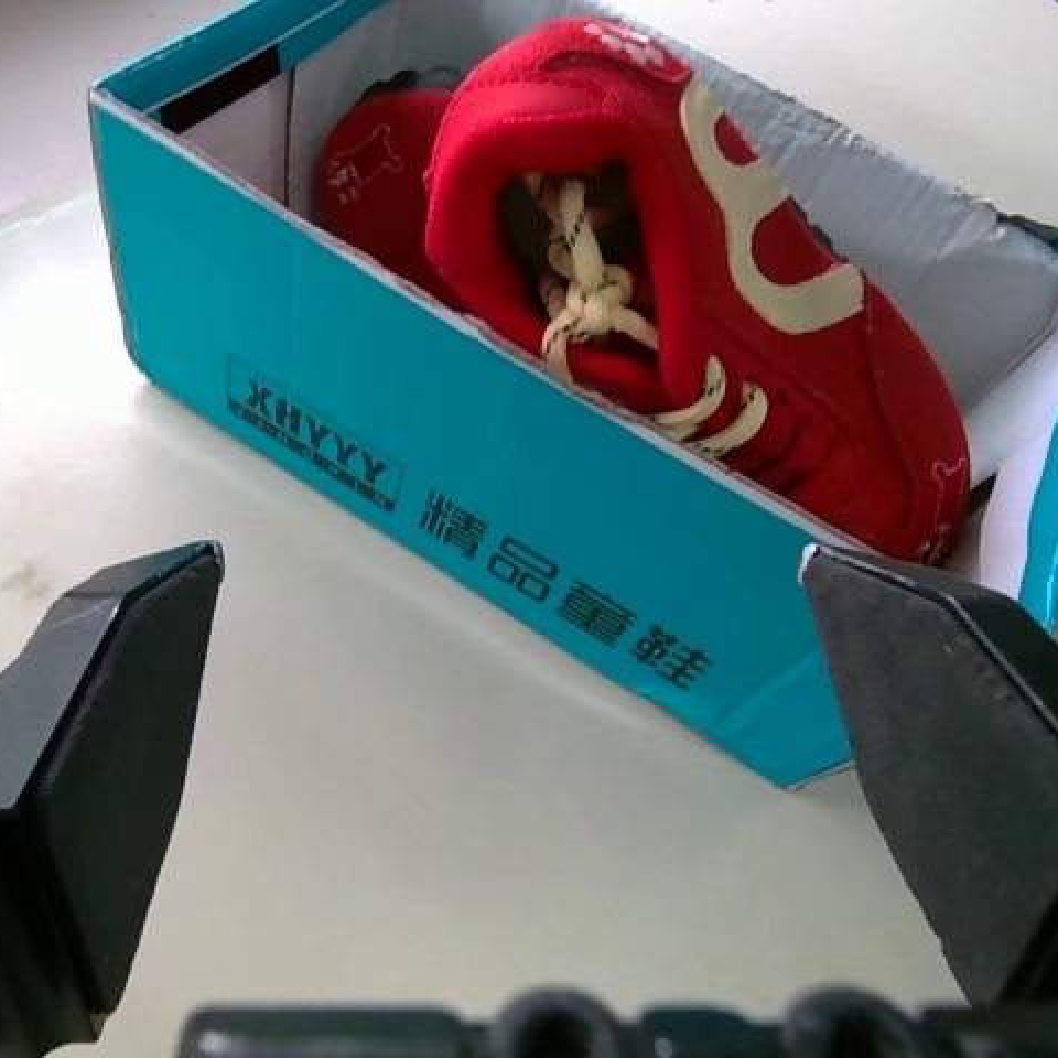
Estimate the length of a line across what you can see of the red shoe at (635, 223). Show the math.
Real size ≈ 12.9 cm
Edges: (449, 108), (961, 424)
Apparent size = √((961 - 449)² + (424 - 108)²) = 602 px
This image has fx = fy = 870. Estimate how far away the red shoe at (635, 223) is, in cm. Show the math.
Depth = focal length × real size / apparent size = 870 × 12.9 / 602 = 18.6 cm
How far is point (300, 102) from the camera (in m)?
0.222
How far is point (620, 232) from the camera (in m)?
0.164
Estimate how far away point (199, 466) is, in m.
0.216
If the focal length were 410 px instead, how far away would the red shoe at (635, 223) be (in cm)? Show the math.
Depth = focal length × real size / apparent size = 410 × 12.9 / 602 = 8.8 cm
